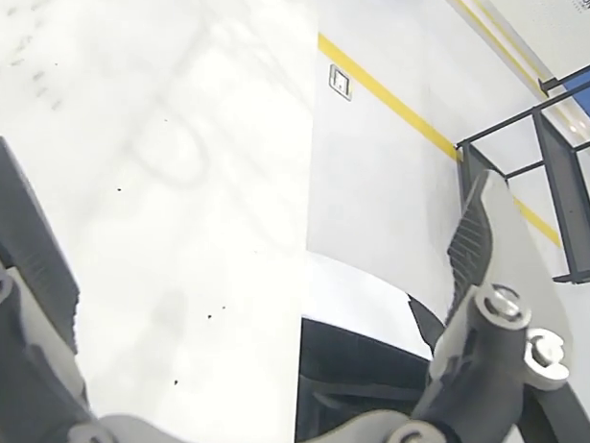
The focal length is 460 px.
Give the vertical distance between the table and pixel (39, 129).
Approx. 0.0in.
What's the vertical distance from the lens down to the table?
Approx. 9.0in.
